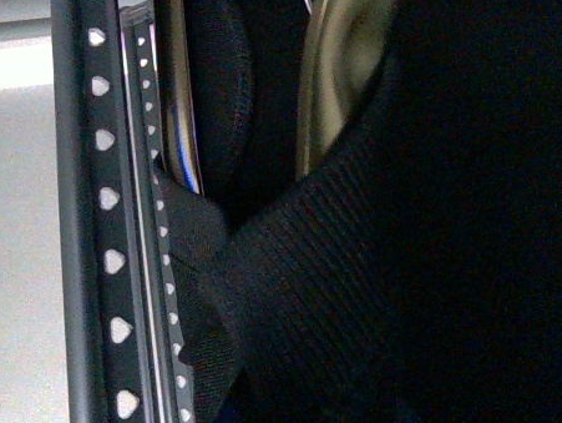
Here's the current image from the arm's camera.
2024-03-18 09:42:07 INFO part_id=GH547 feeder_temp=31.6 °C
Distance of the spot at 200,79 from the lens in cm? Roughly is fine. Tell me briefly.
It's about 14 cm away.
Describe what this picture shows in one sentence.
A close-up of black ribbed fabric and shiny gold-toned curved pieces beside dark strips with rows of small holes, with a pale grey surface at the left edge.
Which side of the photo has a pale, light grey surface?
The left side
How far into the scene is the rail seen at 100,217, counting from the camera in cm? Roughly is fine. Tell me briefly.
Roughly 41 cm.
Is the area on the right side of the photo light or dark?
Dark, nearly black
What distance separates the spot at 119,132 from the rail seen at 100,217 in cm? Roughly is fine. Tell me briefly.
It's about 8 cm.
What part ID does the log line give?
GH547
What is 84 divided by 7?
12
